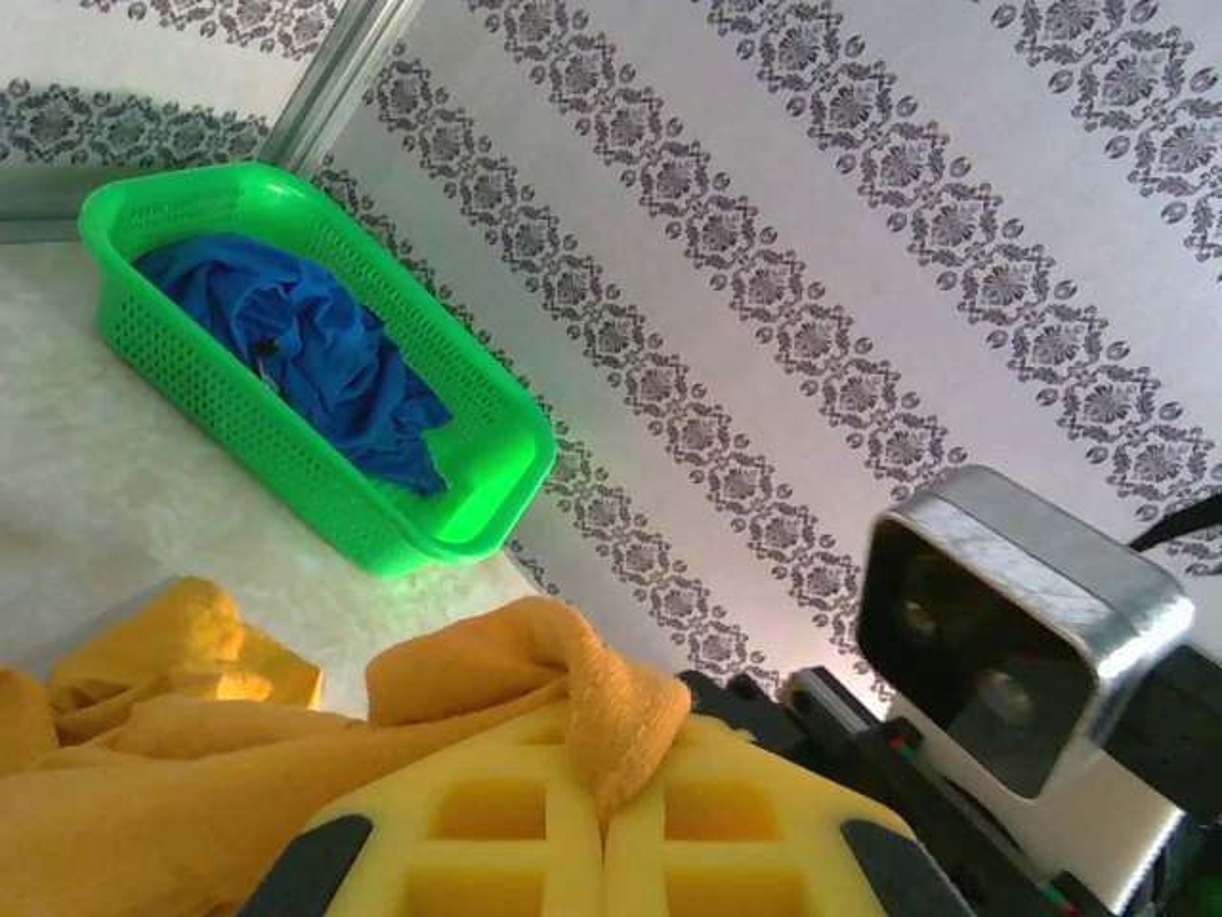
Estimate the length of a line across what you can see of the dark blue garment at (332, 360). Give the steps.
Actual span ≈ 26.2 cm
Opposite edges: (197, 238), (427, 445)
Span in the image = √((427 - 197)² + (445 - 238)²) = 309 px
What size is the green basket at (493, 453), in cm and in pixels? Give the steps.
Actual span ≈ 37.5 cm
Opposite edges: (118, 181), (509, 532)
Span in the image = √((509 - 118)² + (532 - 181)²) = 525 px
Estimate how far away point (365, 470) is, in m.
0.646
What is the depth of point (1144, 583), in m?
0.111
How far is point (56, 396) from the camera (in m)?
0.505
